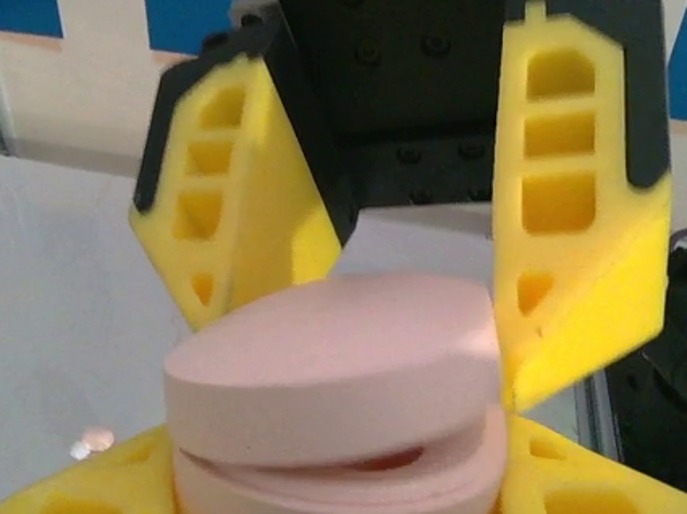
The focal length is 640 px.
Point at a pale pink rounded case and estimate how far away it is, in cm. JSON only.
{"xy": [340, 427], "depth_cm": 5.8}
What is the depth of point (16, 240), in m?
0.617
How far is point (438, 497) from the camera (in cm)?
6.2
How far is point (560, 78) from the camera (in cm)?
10.8
